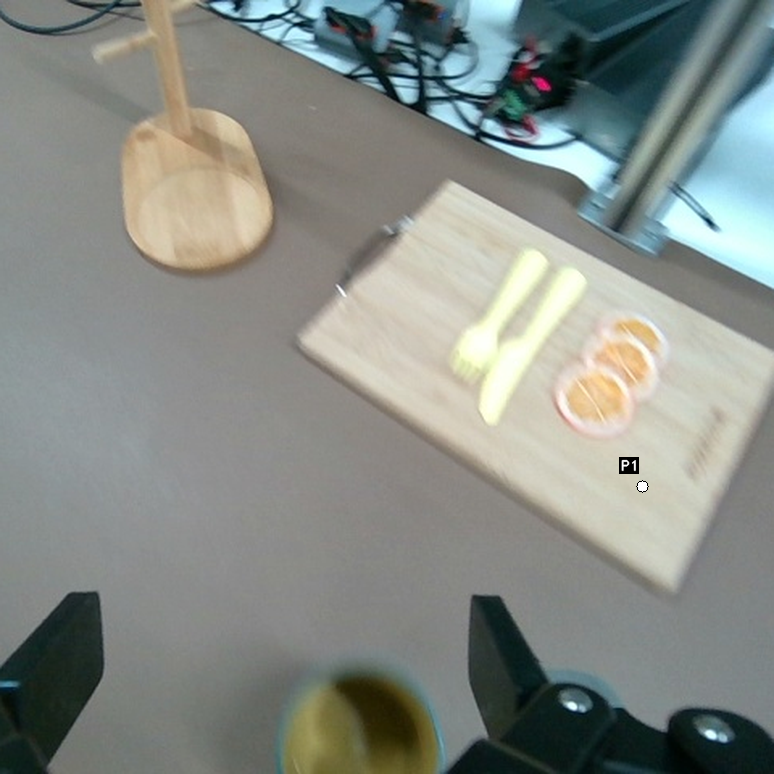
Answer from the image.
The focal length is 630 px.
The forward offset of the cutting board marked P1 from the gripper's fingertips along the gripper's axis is 11.6 in.
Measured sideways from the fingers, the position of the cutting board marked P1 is 9.6 in to the right.
